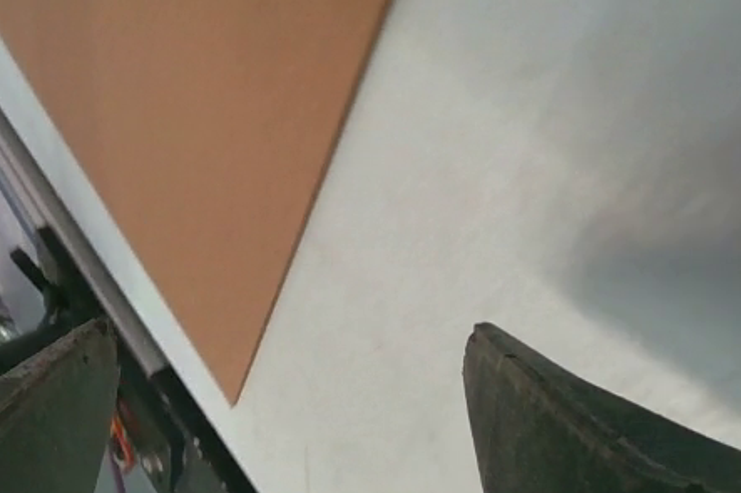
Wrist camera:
fingertip-to-black rail at (x=84, y=293) distance: 342 millimeters
